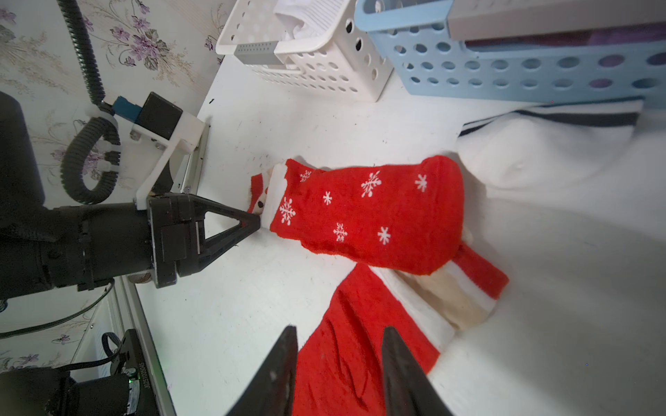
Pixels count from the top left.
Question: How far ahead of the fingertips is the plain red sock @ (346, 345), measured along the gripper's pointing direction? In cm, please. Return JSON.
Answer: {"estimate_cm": 5.0}

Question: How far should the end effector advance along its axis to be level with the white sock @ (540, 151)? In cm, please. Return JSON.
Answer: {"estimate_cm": 5.6}

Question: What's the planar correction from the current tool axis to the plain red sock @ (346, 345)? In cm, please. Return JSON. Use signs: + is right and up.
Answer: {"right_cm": 0.7, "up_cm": -7.6}

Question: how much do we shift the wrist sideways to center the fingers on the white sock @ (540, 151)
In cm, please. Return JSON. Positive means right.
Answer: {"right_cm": 10.3}

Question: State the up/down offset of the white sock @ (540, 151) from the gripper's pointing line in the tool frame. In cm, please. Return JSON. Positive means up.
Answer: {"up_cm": 5.8}

